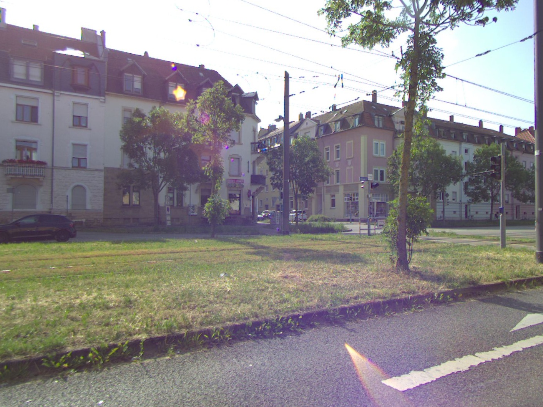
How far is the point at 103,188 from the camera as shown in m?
33.9

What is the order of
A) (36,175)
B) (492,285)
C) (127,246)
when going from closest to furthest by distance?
(492,285)
(127,246)
(36,175)

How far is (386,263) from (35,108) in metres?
33.6

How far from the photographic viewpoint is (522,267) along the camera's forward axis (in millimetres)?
8071

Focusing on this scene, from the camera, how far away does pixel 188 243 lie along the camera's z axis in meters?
13.0

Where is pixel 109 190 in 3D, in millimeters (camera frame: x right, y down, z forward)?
(-14765, -1176, 34133)

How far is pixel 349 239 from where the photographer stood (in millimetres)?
15775

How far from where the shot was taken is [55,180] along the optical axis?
31830 millimetres

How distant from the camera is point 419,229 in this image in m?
7.72

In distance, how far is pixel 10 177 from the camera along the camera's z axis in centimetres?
3035

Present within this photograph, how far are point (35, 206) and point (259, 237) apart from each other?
24359 millimetres

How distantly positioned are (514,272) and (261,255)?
5.71 m

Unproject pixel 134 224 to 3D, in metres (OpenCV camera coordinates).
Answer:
(-11.44, 1.64, 31.26)

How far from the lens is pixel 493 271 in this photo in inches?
298

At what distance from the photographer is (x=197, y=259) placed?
9.51 metres

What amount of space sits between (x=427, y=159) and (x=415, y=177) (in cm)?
648

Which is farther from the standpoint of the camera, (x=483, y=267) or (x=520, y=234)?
(x=520, y=234)

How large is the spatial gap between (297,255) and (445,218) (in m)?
48.6

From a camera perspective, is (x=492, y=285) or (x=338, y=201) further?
(x=338, y=201)

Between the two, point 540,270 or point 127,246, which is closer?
point 540,270

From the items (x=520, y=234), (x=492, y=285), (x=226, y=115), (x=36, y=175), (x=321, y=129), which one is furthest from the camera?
(x=321, y=129)

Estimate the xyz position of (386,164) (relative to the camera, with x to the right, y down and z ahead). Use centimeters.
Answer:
(1607, -523, 5321)

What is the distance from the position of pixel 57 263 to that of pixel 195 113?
33.8 ft
